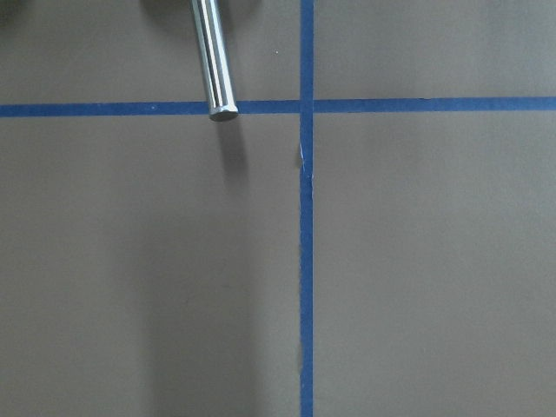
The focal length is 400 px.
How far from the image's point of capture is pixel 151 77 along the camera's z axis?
309 mm

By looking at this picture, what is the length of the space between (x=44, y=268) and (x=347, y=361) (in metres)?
0.25

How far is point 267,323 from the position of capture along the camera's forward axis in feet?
1.02

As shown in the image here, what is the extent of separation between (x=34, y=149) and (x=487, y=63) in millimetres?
353

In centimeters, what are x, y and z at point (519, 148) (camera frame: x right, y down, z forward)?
(17.9, -4.3, 29.9)

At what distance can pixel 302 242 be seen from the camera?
0.31 m

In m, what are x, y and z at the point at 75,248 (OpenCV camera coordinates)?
(-0.161, 0.033, 0.316)

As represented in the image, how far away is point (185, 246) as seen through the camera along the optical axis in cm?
31.2

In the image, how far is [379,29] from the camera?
301mm

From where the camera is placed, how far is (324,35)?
0.30 meters

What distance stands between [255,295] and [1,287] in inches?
8.04

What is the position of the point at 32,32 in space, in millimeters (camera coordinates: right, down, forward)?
(-193, -137, 312)

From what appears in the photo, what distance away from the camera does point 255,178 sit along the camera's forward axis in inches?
12.14

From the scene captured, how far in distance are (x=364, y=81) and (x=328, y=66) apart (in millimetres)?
29

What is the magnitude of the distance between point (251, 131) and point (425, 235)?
15.4cm

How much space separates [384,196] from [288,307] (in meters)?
0.11

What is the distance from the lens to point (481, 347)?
0.30 metres

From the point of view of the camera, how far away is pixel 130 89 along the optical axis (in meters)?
0.31
